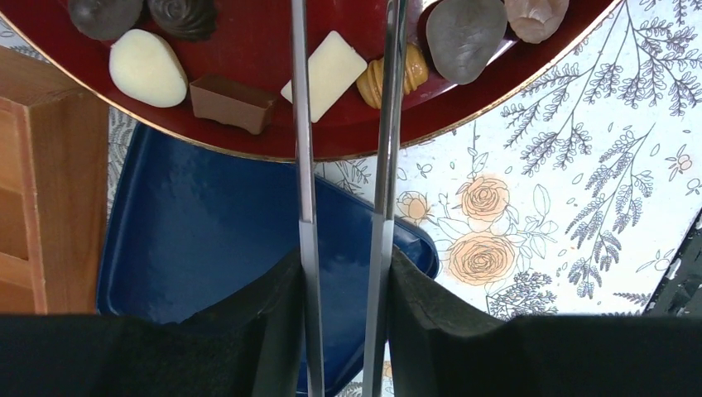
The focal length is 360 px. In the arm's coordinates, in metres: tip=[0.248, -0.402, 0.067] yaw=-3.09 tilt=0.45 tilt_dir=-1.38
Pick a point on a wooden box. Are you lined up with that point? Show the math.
Wooden box: at (52, 112)
Where the gripper would land: (355, 195)
Gap right in the image ≈ -0.133 m
Gap up in the image ≈ 0.051 m
Image right, in the arm's axes = (cos(yaw), sin(yaw)) = (cos(-3.09), sin(-3.09)) = (-0.999, -0.052)
Image up, in the arm's axes = (-sin(yaw), cos(yaw)) = (0.052, -0.999)
Move = gap right × image right + gap up × image up = -0.133 × (-0.999, -0.052) + 0.051 × (0.052, -0.999) = (0.136, -0.044) m
Target = tip + move = (0.248, -0.402) + (0.136, -0.044) = (0.384, -0.446) m
Length of the move = √(0.136² + (-0.044)²) = 0.143 m
Lined up (within 0.02 m)? 0.143 ≥ 0.02, so no
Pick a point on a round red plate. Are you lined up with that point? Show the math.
Round red plate: at (244, 54)
Where the gripper would land: (355, 195)
Gap right in the image ≈ -0.052 m
Gap up in the image ≈ 0.074 m
Image right, in the arm's axes = (cos(yaw), sin(yaw)) = (cos(-3.09), sin(-3.09)) = (-0.999, -0.052)
Image up, in the arm's axes = (-sin(yaw), cos(yaw)) = (0.052, -0.999)
Move = gap right × image right + gap up × image up = -0.052 × (-0.999, -0.052) + 0.074 × (0.052, -0.999) = (0.056, -0.071) m
Target = tip + move = (0.248, -0.402) + (0.056, -0.071) = (0.304, -0.473) m
Length of the move = √(0.056² + (-0.071)²) = 0.090 m
Lined up (within 0.02 m)? 0.090 ≥ 0.02, so no
